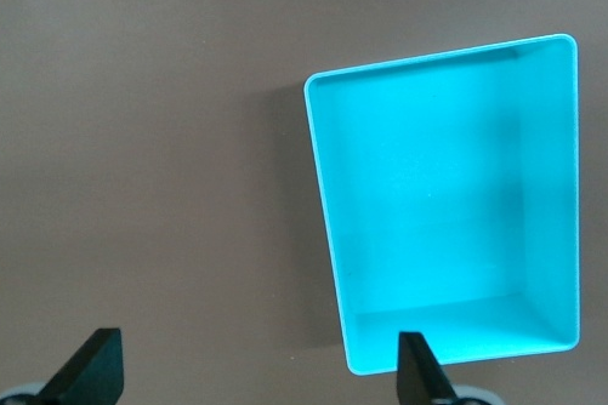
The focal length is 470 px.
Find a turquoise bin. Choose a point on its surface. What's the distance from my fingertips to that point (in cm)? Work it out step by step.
Where the fingertips would meet: pixel (264, 342), depth ≈ 16.4 cm
Turquoise bin: pixel (535, 85), depth ≈ 48.4 cm
Forward = object depth − fingertip depth = 48.4 − 16.4 = 32.0 cm
Right of the fingertips ≈ 26.0 cm
Down from the fingertips ≈ -14.9 cm
Straight-line distance = √(forward² + right² + down²) = √(32.0² + 26.0² + (-14.9)²) = 43.8 cm
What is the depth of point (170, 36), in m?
0.514
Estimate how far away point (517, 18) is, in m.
0.497
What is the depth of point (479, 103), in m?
0.520
